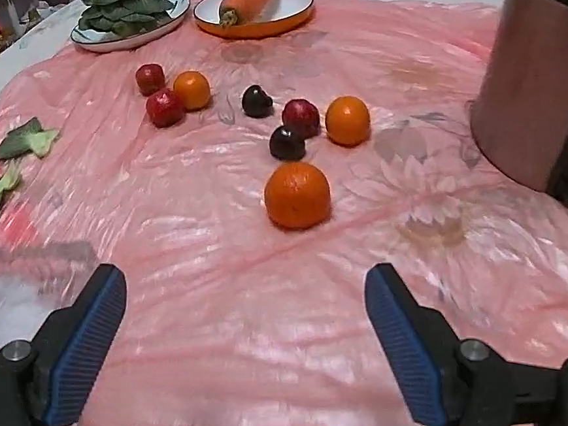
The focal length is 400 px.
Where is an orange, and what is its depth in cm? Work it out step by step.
Position in the image: (295, 191)
Endpoints: (297, 162), (297, 229)
Apparent size = 229 − 162 = 67 px
Physical size ≈ 4.4 cm
Distance = focal length × physical size / apparent size = 400 × 4.4 / 67 = 26.3 cm
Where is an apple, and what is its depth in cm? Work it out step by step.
Position in the image: (298, 114)
Endpoints: (286, 104), (318, 131)
Apparent size = √((318 − 286)² + (131 − 104)²) = 42 px
Physical size ≈ 3.6 cm
Distance = focal length × physical size / apparent size = 400 × 3.6 / 42 = 34.3 cm
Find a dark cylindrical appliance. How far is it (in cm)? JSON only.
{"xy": [542, 129], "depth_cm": 25.2}
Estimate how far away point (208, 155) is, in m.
0.334
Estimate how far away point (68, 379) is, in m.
0.070
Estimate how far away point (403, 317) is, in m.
0.087
